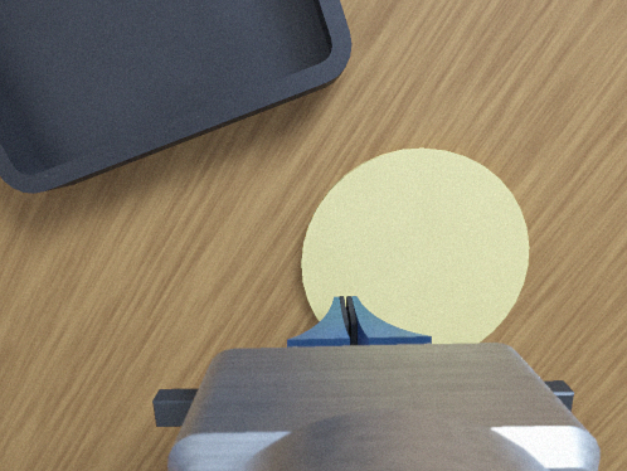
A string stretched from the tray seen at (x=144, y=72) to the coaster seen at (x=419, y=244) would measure 13 cm.
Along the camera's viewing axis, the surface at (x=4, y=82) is 15 cm out.
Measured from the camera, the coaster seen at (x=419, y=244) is 17 cm away.
